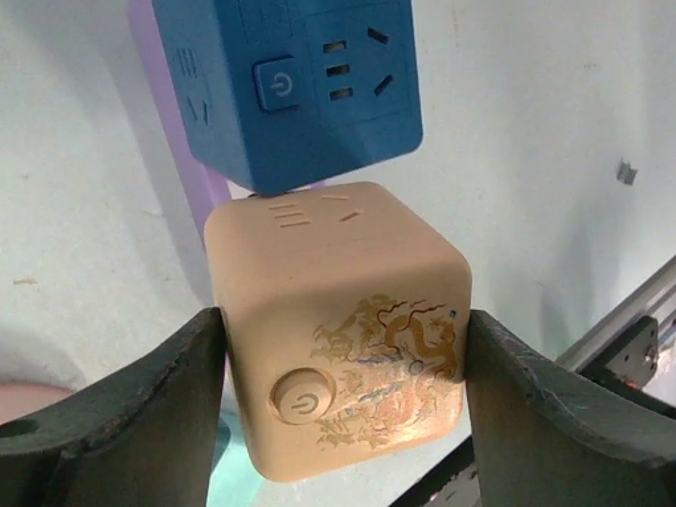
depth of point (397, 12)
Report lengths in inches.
6.4 in

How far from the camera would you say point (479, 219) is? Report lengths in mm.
344 mm

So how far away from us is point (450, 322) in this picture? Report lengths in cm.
13.3 cm

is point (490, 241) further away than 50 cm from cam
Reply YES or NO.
NO

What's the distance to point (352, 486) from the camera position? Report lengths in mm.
343 mm

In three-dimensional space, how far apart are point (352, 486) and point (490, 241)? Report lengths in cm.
17.3 cm

